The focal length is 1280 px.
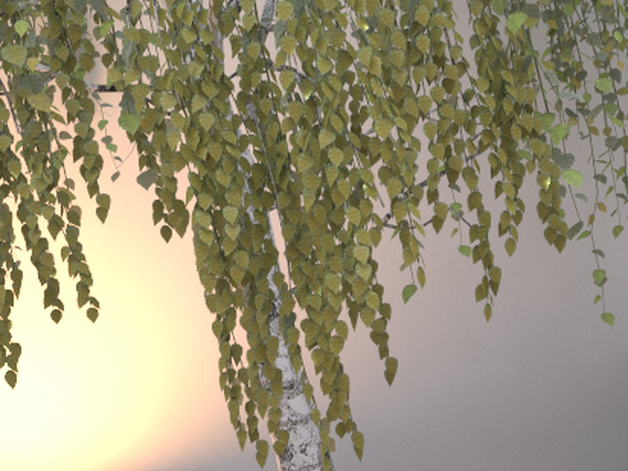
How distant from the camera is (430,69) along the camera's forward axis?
155cm

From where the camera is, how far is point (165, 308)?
10.8 ft

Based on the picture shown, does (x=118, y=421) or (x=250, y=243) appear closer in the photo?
(x=250, y=243)

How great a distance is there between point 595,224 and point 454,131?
1.43 m

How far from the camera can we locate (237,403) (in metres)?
1.81

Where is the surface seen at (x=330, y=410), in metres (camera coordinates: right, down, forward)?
(0.02, 0.23, 1.67)

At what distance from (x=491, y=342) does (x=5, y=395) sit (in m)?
1.22

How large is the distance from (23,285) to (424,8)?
2.02 meters

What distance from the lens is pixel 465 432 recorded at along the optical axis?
3.20m

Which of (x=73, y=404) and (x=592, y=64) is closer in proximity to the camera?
(x=592, y=64)

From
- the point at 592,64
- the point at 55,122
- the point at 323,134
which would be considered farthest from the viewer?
the point at 55,122

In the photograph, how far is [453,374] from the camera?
3182 millimetres

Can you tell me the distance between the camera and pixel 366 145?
5.93ft

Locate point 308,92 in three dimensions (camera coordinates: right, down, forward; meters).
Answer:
(-0.01, -0.16, 1.52)

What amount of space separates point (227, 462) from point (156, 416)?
0.21 m

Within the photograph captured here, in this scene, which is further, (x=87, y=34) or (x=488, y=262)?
(x=87, y=34)

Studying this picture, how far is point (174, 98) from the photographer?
1.54 m

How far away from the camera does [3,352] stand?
1.86 metres

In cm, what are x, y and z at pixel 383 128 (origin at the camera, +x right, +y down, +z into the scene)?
(7, -12, 145)

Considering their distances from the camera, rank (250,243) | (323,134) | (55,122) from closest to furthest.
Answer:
(323,134)
(250,243)
(55,122)

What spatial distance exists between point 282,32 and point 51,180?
1.51ft

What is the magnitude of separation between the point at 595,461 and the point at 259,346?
1665 millimetres

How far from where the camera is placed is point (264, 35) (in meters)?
1.85
